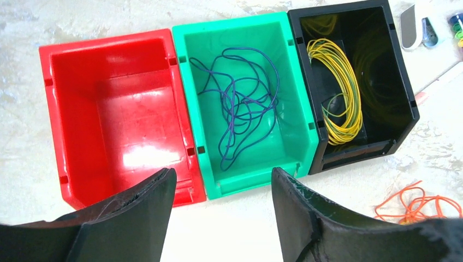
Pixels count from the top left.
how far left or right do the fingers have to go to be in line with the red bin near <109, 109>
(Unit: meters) 0.146 meters to the left
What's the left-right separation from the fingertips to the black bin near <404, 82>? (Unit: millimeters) 193 millimeters to the right
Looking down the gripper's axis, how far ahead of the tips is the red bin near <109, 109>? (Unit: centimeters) 13.4 centimeters
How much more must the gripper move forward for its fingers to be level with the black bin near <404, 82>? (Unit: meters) 0.131 meters
